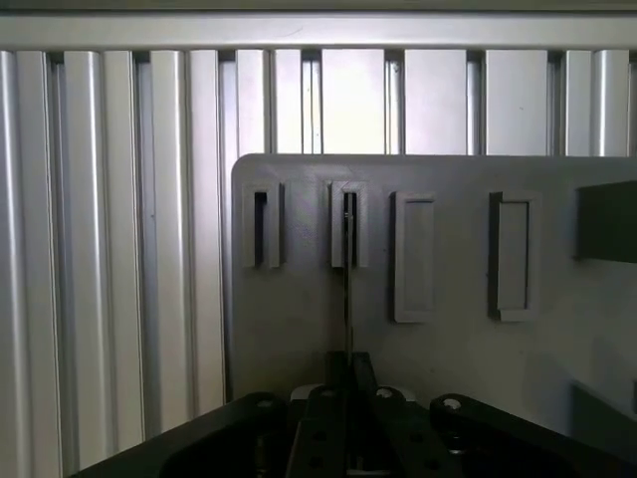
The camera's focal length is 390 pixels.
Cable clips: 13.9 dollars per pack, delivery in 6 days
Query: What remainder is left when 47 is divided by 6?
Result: The remainder is 5.
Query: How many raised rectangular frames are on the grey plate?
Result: Four frames
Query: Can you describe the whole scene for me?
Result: A smooth grey plate with raised rectangular frames lies on a ridged, silvery metal surface. A dark gripper reaches in from the bottom, holding a thin object lined up with one of the frames. Light reflects brightly off the metal near the top, while the lower part is in shadow.
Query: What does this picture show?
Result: It shows a dark robot gripper over a grey plate with slotted frames, set on a grooved metal surface.
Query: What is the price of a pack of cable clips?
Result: 13.9 dollars
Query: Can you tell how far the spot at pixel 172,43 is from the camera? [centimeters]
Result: 18.2 cm
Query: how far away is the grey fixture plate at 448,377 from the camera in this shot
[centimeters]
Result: 18.6 cm
